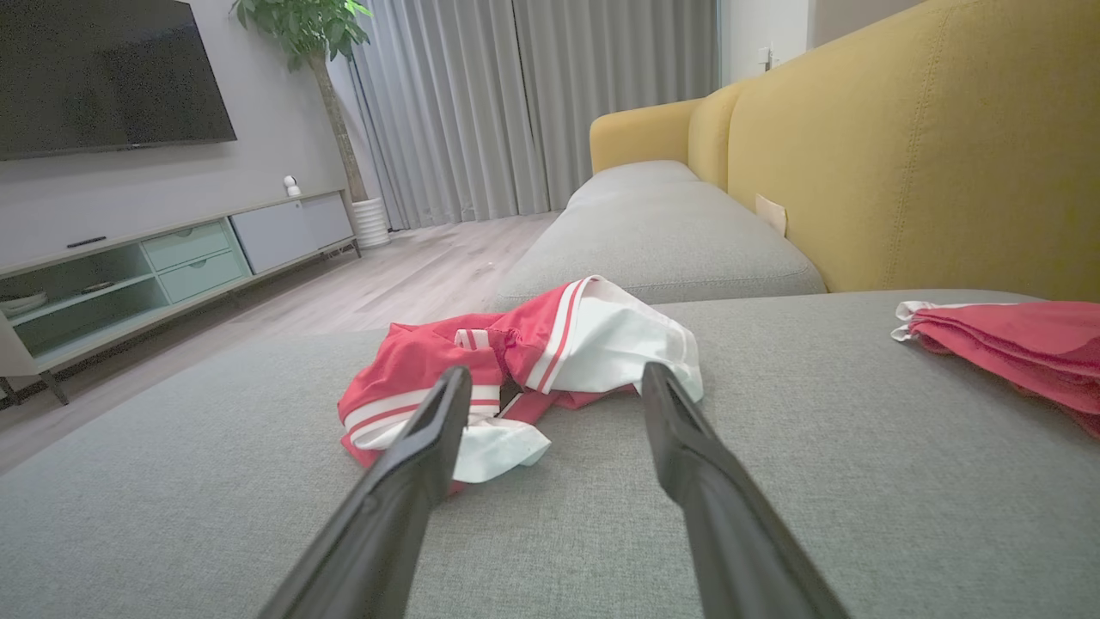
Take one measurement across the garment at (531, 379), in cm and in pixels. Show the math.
True span ≈ 23.4 cm
Endpoints: (345, 425), (694, 340)
Span in pixels = sqrt((694 - 345)^2 + (425 - 340)^2) = 359 px
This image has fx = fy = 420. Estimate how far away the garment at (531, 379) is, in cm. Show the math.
Distance = focal length * true span / span in pixels = 420 * 23.4 / 359 = 27.4 cm
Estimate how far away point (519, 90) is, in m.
3.468
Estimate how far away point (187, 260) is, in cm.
191.3
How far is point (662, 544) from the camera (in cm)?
20.4
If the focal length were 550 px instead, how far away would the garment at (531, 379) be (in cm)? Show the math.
Distance = focal length * true span / span in pixels = 550 * 23.4 / 359 = 35.8 cm
